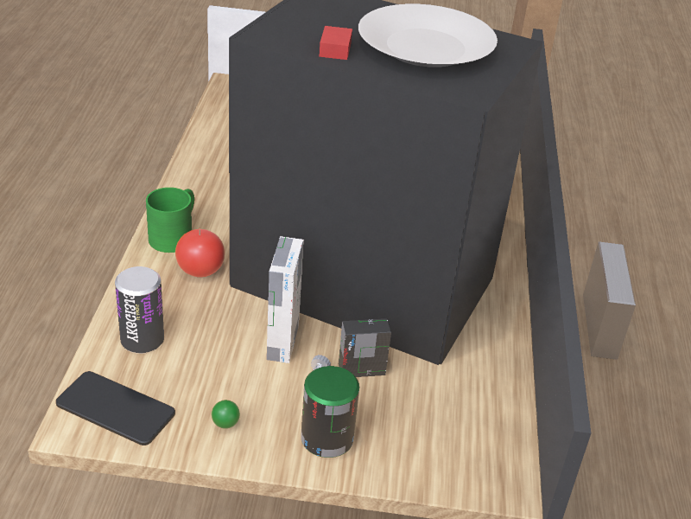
[request] What depth does the camera see the box @ (284, 298) at (metres)? No need to be exact. Return JSON.
[reply] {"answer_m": 1.4}
[request] What is the range offset of point (429, 346) behind the can @ (329, 411) (metres)? No need to be exact. Return JSON.
[reply] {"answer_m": 0.2}
[request] Distance of the mug @ (168, 222) from the lens (metres)? No need to be exact. Return JSON.
[reply] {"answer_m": 1.6}
